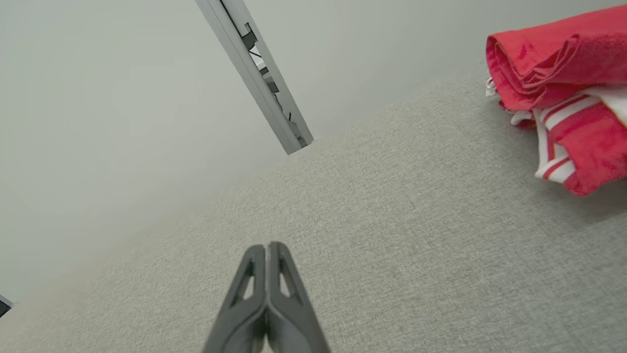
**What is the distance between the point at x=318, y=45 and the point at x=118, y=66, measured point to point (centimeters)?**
~37.0 centimeters.

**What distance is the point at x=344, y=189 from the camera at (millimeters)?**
~295 millimeters.

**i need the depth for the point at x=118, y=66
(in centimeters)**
~59.6 centimeters.

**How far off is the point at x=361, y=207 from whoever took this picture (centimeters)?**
~26.6 centimeters.

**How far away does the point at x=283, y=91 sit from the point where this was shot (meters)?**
~0.663 meters.

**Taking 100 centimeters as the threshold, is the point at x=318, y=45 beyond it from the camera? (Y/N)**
N.

